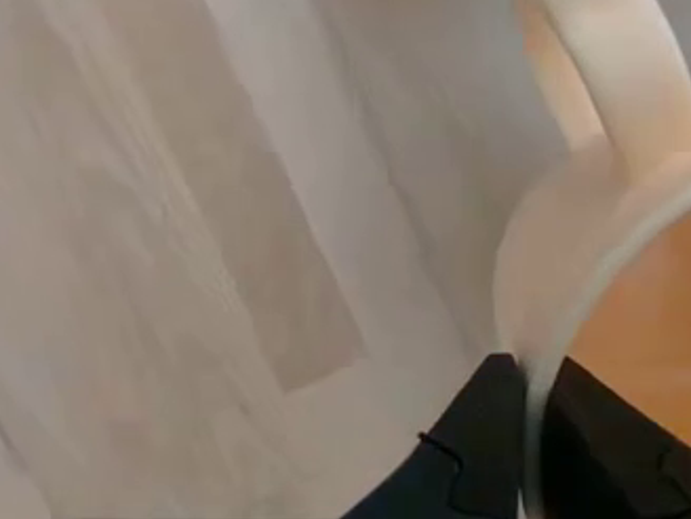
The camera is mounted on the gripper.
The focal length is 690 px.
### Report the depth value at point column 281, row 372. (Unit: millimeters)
368 millimeters

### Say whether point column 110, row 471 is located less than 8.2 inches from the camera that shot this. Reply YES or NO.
NO

